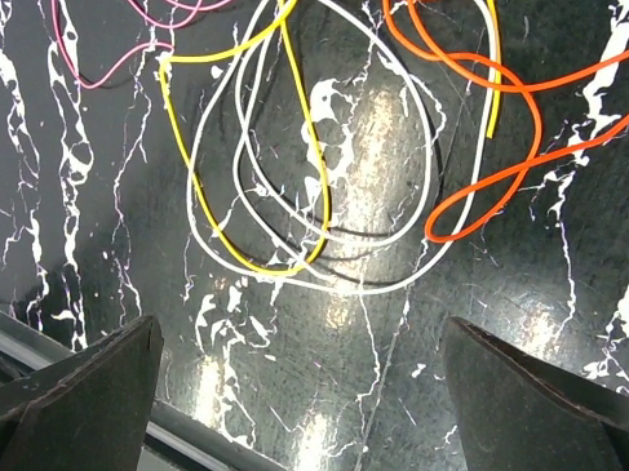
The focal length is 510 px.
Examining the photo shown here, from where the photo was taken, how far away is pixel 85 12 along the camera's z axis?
0.264 metres

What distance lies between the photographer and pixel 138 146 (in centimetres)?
26.8

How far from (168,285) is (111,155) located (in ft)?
0.256

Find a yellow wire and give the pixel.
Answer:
(202, 204)

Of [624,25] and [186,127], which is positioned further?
[186,127]

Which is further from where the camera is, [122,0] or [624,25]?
[122,0]

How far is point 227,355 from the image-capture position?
0.890 feet

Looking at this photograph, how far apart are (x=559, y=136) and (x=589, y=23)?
1.42 inches

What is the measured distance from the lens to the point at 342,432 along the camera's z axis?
0.248m

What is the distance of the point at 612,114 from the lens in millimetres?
170

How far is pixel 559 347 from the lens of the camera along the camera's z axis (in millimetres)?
193

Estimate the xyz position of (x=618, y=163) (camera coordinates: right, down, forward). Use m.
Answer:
(0.102, -0.024, 0.172)

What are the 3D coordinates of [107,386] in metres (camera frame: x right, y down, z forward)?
(-0.045, 0.033, 0.107)

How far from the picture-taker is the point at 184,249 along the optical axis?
269mm

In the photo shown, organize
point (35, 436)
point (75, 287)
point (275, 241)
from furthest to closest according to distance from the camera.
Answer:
point (75, 287), point (275, 241), point (35, 436)

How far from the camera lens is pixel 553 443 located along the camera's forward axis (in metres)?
0.083

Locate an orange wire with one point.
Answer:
(446, 225)

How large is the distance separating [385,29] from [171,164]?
126 millimetres

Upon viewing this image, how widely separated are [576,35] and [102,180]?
23.9 centimetres
